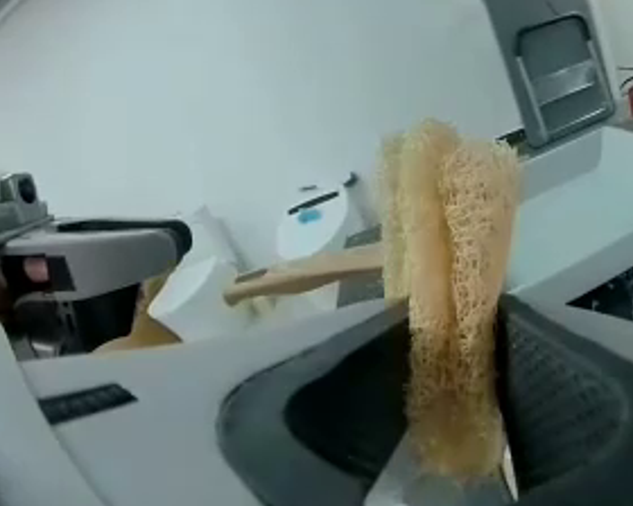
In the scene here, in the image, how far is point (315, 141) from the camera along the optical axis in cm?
198.0

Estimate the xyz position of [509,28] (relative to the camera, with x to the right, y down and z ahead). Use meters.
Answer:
(0.943, -1.145, 1.309)

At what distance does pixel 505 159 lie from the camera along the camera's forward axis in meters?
0.086

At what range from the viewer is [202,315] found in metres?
2.030

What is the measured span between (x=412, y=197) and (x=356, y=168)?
198.7 cm

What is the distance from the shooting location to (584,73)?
132.0cm

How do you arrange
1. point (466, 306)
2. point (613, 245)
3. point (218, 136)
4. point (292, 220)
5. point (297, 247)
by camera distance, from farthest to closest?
point (218, 136)
point (292, 220)
point (297, 247)
point (613, 245)
point (466, 306)

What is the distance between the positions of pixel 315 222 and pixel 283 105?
71.9 cm

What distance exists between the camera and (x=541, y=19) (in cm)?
124.4

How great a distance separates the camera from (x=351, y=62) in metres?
1.734

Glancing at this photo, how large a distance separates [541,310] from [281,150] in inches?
81.46

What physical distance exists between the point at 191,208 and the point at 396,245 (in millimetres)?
2340

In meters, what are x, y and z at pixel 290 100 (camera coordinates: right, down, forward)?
(-0.188, -0.836, 1.895)

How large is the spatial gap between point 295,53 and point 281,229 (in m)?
0.963

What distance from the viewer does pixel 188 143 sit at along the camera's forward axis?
2.118 m

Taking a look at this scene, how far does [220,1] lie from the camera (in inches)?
67.06

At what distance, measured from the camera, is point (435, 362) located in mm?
101

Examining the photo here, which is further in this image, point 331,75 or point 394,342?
point 331,75

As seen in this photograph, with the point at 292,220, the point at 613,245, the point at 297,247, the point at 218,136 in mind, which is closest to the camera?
the point at 613,245

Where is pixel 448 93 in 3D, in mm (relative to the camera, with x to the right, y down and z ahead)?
(718, -895, 1717)

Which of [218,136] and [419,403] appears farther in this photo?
[218,136]

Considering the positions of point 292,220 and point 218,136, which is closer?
point 292,220

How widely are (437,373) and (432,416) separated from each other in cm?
1.7
